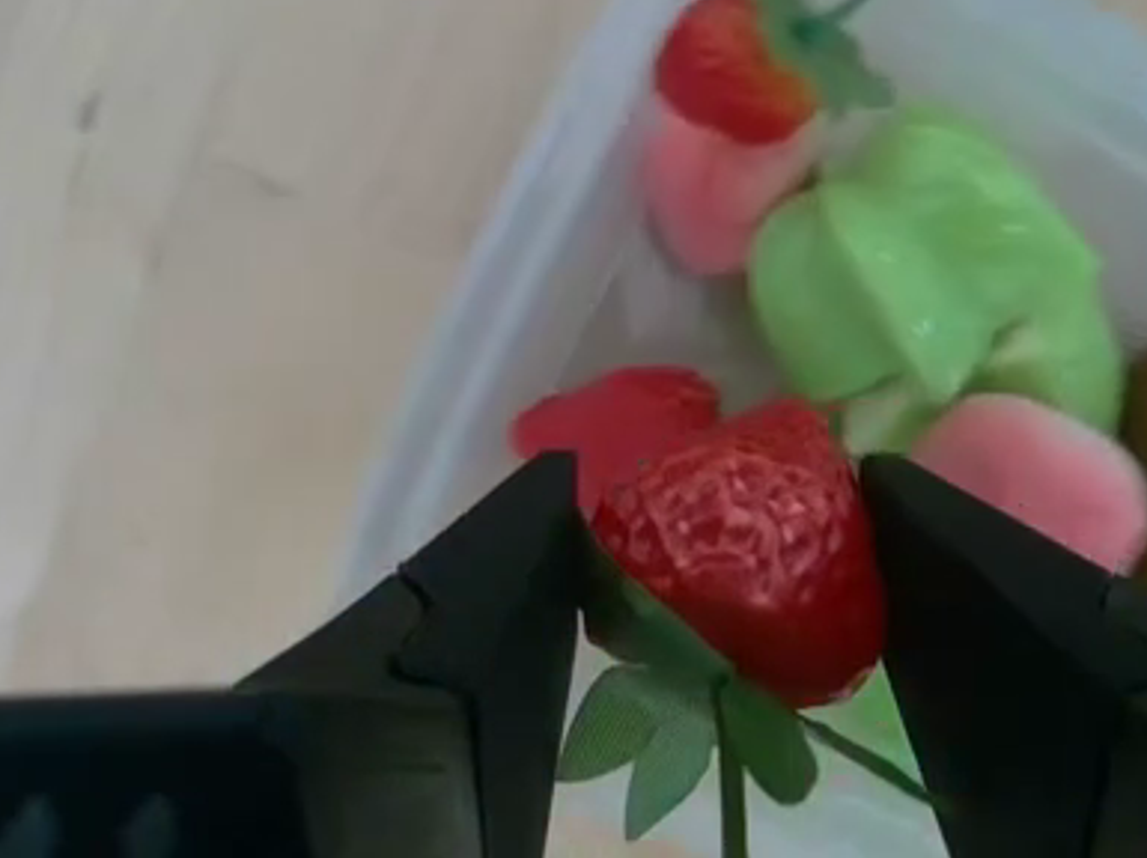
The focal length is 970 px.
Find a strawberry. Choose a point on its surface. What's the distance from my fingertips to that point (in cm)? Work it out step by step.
Where the fingertips would meet: at (735, 506), depth ≈ 11.0 cm
Strawberry: at (734, 522), depth ≈ 8.9 cm
Ahead = object depth - fingertip depth = 8.9 - 11.0 = -2.1 cm
Right of the fingertips ≈ -0.2 cm
Down from the fingertips ≈ -0.2 cm
Total distance = sqrt(ahead^2 + right^2 + down^2) = sqrt((-2.1)^2 + (-0.2)^2 + (-0.2)^2) = 2.1 cm
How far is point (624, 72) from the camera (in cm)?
17.1
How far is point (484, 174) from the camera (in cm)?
16.9
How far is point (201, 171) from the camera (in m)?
0.161
